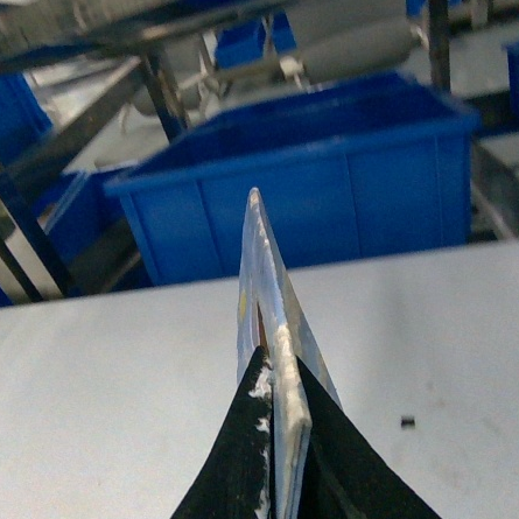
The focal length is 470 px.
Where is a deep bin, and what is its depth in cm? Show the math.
Position in the image: (362, 176)
Endpoints: (124, 206), (468, 159)
Size in the image = sqrt((468 - 124)^2 + (206 - 159)^2) = 347 px
Physical size: about 43.5 cm
Depth = focal length * physical size / size in the image = 470 * 43.5 / 347 = 58.9 cm
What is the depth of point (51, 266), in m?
0.67
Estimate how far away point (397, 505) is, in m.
0.06
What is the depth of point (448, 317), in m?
0.44
